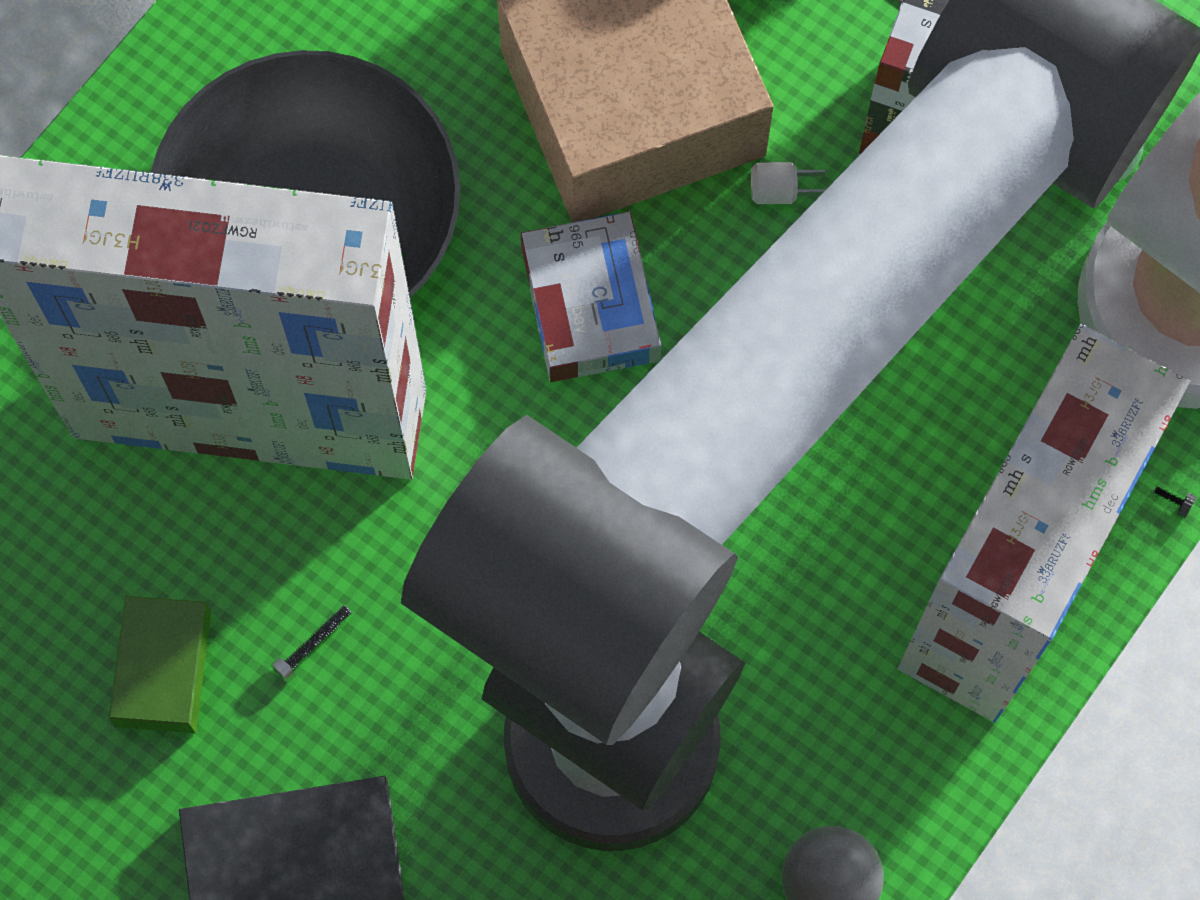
Query: Depth to the box at (x=590, y=297), please. I need it in meters. Digits only.
Result: 1.65
Query: Estimate the real-world distance between the ball at (x=832, y=867) and the box at (x=590, y=297). I need it in meters. Digits only.
Result: 0.37
Query: Find the depth of the bolt at (x=309, y=645). I need it in meters. Digits only.
Result: 1.61
Query: Pixel (x=968, y=603): less than 2.4 m from camera? True or false?
Result: true
Query: How far is pixel (x=345, y=864) to the bolt at (x=309, y=645) (meters)? Digits only.
Result: 0.13
Query: How far is the ball at (x=832, y=867) from me, looking through this camera (meters)? Digits only.
Result: 1.52
